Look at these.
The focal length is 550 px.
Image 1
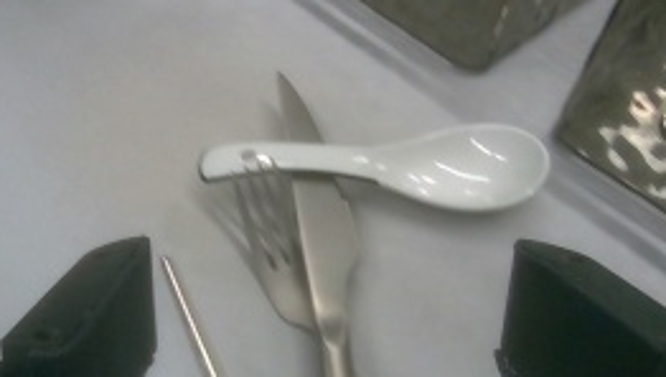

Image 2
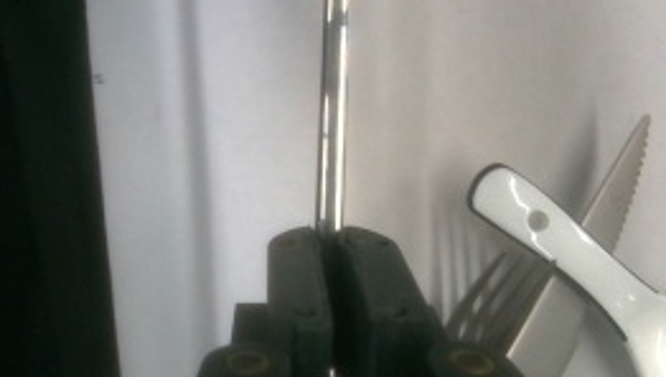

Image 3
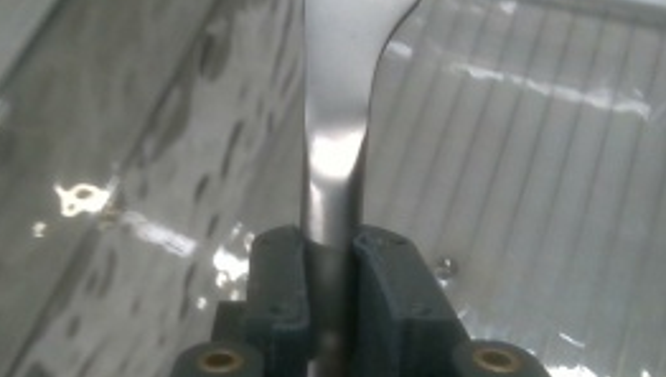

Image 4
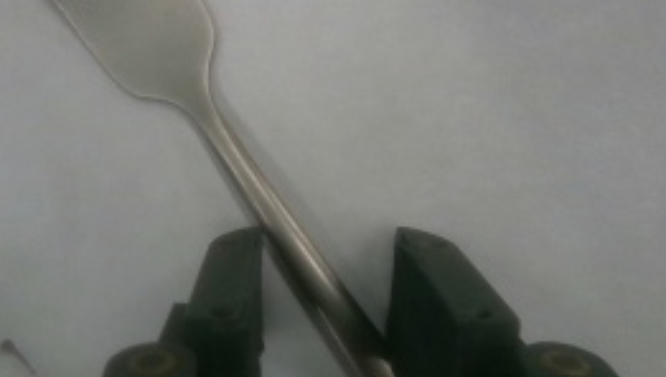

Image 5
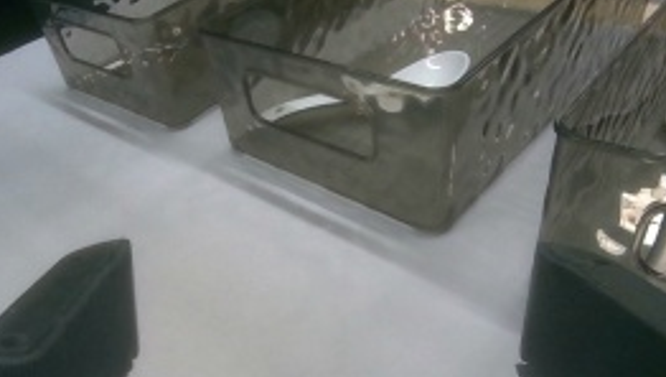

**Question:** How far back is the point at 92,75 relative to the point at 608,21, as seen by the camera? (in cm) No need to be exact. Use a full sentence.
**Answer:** Relative to the camera, the point at 92,75 is deeper than the point at 608,21 by 6 cm.

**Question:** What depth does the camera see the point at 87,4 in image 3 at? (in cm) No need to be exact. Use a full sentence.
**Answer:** Seen from the camera, the point at 87,4 in image 3 lies at a depth of 15 cm.

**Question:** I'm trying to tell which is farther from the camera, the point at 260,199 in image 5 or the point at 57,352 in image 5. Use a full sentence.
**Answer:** Depth comparison of the point at 260,199 in image 5 and the point at 57,352 in image 5: the farther is the point at 260,199 in image 5.

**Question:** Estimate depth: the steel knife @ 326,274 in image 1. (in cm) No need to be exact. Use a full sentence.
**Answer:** From the look of it, the steel knife @ 326,274 in image 1 is 20 cm from the camera.

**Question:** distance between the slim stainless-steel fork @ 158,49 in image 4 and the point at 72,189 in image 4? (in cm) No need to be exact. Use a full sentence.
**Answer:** Going straight from the slim stainless-steel fork @ 158,49 in image 4 to the point at 72,189 in image 4 covers 3 cm.

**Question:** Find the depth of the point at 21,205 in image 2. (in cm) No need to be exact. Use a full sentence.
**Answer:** The point at 21,205 in image 2 lies at roughly 19 cm from the camera.

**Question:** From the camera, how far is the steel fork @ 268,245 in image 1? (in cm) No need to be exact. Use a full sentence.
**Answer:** Seen from the camera, the steel fork @ 268,245 in image 1 lies at a depth of 21 cm.

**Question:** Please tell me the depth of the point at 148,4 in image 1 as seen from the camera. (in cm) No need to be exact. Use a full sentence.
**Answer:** The point at 148,4 in image 1 appears at a camera distance of 31 cm.

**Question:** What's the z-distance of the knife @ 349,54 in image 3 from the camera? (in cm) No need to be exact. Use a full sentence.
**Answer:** The z-distance from the camera to the knife @ 349,54 in image 3 is 8 cm.

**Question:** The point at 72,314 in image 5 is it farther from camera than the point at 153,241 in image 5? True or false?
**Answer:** False.

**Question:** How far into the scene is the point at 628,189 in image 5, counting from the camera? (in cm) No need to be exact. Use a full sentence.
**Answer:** The point at 628,189 in image 5 appears at a camera distance of 18 cm.

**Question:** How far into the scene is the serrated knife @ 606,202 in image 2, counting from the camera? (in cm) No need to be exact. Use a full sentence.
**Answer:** The image puts the serrated knife @ 606,202 in image 2 at a depth of 18 cm.

